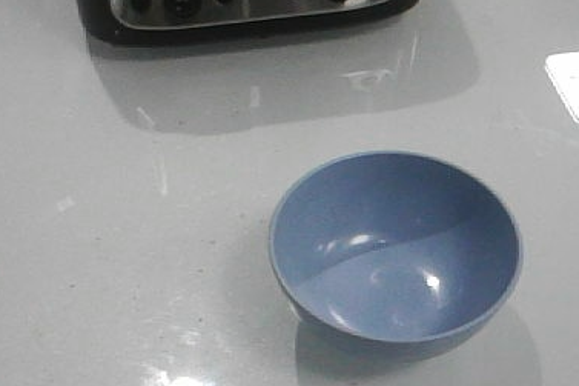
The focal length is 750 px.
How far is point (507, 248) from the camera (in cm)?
40.5
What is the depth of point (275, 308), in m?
0.440
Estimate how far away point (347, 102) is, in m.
0.554
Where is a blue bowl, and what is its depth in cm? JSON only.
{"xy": [397, 252], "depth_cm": 45.8}
